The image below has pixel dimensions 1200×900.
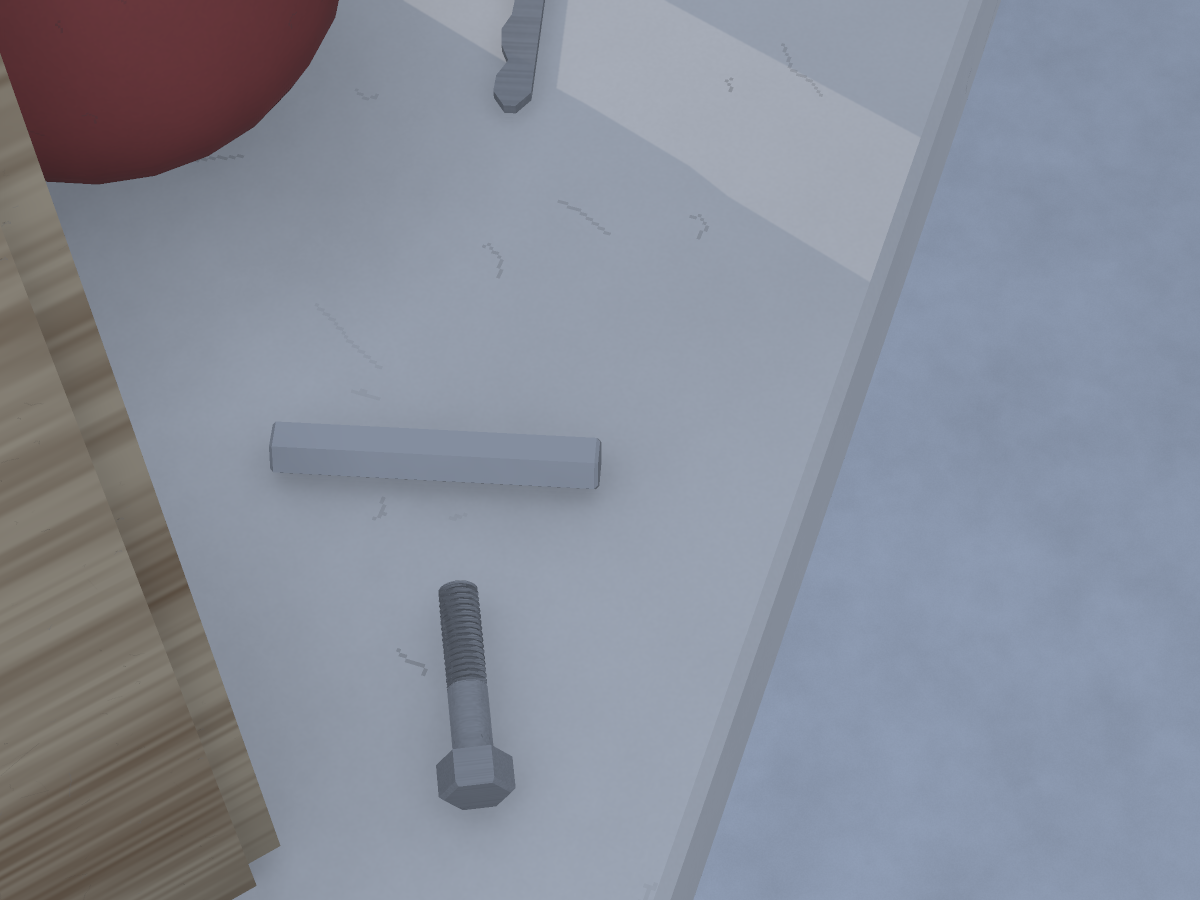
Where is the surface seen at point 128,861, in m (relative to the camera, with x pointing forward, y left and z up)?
(0.322, 0.060, -0.053)

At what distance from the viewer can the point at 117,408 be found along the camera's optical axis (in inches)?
9.95

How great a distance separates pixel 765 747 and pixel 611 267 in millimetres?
991

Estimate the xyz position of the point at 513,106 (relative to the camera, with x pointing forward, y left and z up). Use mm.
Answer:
(416, 14, 57)

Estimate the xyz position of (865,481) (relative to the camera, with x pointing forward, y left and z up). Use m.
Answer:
(1.456, -0.154, -0.018)

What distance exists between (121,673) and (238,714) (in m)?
0.078

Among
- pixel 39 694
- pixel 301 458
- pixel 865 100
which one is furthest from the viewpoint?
pixel 865 100

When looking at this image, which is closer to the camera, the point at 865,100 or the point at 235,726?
the point at 235,726

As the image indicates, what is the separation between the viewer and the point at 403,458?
376 mm

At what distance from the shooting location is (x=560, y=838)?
0.351 m

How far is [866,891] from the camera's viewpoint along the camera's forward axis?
1325 millimetres

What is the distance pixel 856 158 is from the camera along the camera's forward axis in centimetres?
41.2

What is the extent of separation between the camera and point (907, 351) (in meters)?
1.502

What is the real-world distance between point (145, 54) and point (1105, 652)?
1.101 meters

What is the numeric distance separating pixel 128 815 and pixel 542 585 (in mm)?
82

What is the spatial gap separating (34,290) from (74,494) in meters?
0.029

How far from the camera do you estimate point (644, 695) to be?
362 millimetres

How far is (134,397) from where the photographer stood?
1.284 feet

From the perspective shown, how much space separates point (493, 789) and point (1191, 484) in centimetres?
115.7

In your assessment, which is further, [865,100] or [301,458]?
[865,100]

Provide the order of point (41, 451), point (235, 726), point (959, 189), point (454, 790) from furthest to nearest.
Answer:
point (959, 189)
point (454, 790)
point (235, 726)
point (41, 451)

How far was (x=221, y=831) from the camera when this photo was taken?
0.330 metres
